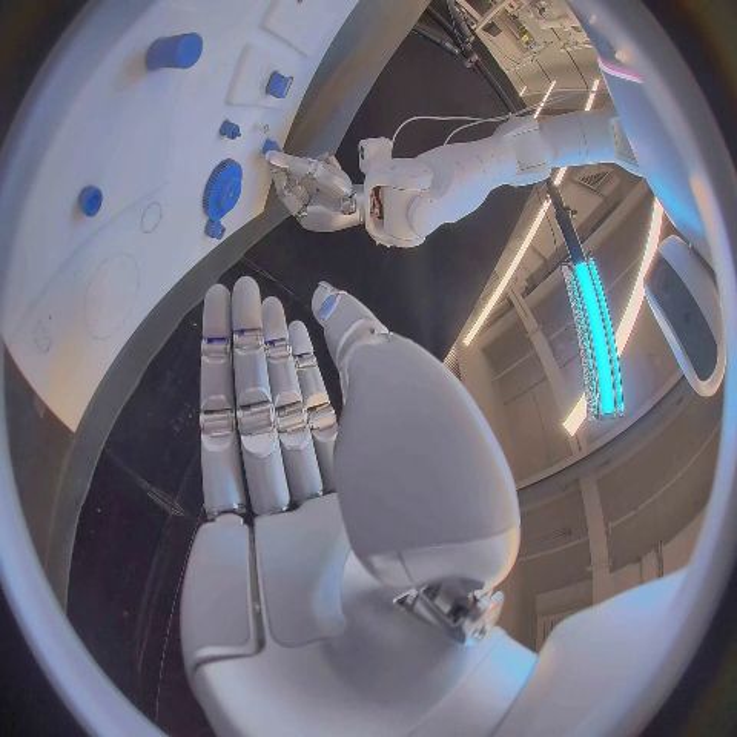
### Could you estimate how far the spot at pixel (484, 392) is from the camera in meters? Just the number.
2.21

### What's the as-the-crow-flies distance from the spot at pixel (484, 392) to the spot at pixel (519, 381) in meters? Just the number.
0.61

### I need to know: is the spot at pixel (524, 407) over 1.2 m from the camera? Reply YES or NO.
YES.

### When you look at this picture and think about how far things are from the camera, which would you say is nearer, the spot at pixel (519, 381) or the spot at pixel (433, 264)?
spot at pixel (433, 264)

### From this vantage point, how far off is the spot at pixel (410, 297) in meters? Just the number.
1.20

